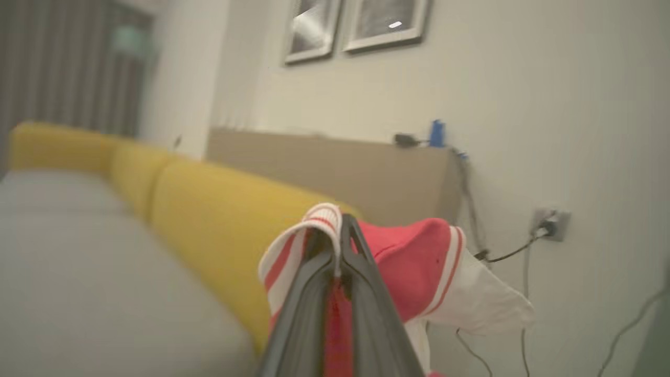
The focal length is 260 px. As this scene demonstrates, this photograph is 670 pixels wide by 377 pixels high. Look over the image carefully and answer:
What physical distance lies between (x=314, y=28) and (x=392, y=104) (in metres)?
0.754

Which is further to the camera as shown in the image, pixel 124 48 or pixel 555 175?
pixel 124 48

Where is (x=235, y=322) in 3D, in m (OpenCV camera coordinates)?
(-0.223, 0.277, 0.572)

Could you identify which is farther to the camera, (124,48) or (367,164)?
(124,48)

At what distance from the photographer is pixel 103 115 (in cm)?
259.4

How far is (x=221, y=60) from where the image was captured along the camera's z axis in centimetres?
160.6

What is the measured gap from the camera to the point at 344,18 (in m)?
1.303

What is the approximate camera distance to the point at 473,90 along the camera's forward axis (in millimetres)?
900

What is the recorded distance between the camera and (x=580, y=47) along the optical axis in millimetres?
715

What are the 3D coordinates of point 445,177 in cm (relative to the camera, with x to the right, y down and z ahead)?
(30.5, -6.3, 70.7)

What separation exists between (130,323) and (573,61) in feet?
4.230

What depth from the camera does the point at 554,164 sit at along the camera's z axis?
745 millimetres

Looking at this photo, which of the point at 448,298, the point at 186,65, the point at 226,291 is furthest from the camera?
the point at 186,65

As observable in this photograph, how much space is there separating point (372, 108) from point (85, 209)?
3.824 ft

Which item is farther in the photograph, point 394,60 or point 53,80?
point 53,80

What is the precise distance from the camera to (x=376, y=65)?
3.850 ft

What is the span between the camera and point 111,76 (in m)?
2.552

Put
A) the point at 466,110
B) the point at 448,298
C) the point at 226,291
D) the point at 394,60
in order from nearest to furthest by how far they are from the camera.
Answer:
the point at 448,298 < the point at 226,291 < the point at 466,110 < the point at 394,60

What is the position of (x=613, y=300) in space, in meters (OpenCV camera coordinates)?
(0.747, 0.271, 0.645)

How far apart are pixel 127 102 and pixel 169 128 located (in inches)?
44.08

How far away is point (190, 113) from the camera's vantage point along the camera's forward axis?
6.162 ft

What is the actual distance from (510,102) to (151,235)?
124.2cm

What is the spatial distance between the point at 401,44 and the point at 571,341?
1.205 metres
